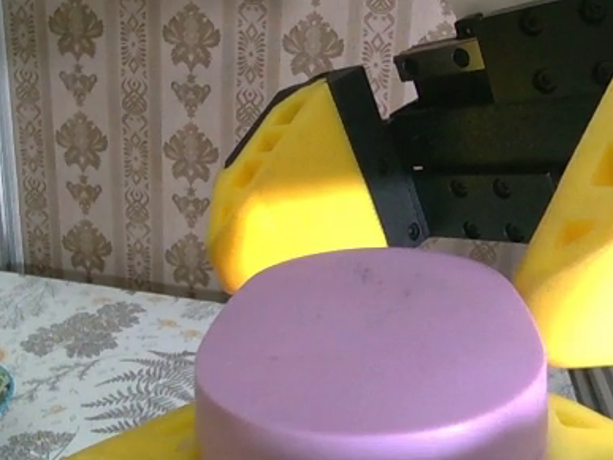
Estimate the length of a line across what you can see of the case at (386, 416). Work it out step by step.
Real size ≈ 3.4 cm
Endpoints: (197, 416), (545, 416)
Size in the image = 545 - 197 = 348 px
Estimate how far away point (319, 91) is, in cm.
17.8
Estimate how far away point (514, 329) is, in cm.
7.0
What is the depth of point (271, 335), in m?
0.067
